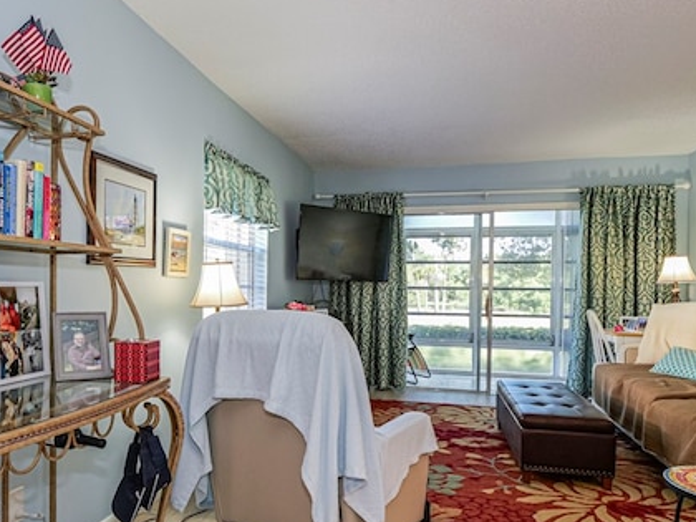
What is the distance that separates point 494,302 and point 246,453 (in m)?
4.96

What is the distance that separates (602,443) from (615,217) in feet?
11.2

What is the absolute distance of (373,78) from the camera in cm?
385

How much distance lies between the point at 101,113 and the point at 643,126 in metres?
4.40

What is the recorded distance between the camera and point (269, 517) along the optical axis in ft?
7.65

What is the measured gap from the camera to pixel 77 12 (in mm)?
2402

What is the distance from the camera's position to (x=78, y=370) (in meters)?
1.94

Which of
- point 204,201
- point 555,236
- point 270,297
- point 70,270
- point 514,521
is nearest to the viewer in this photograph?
point 70,270

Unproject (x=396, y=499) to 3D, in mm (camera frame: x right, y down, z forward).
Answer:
(196, 990, 2404)

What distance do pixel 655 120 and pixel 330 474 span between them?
4.22 meters

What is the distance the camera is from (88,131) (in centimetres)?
218

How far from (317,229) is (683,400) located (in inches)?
135

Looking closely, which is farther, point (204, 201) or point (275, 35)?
point (204, 201)

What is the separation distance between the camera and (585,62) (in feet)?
12.0

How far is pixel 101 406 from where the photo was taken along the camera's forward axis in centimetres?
160

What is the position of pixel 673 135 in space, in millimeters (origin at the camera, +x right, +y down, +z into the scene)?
(2800, -1088, 5443)

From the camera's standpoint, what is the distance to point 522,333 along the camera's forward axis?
6935 millimetres

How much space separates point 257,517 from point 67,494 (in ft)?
2.70

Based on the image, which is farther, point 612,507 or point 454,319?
point 454,319

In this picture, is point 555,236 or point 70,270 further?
point 555,236

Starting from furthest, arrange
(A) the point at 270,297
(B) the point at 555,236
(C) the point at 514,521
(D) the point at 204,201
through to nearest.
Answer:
(B) the point at 555,236 → (A) the point at 270,297 → (D) the point at 204,201 → (C) the point at 514,521

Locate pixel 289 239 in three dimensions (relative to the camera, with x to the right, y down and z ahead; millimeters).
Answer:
(-631, -222, 6029)

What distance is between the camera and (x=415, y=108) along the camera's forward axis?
452 cm
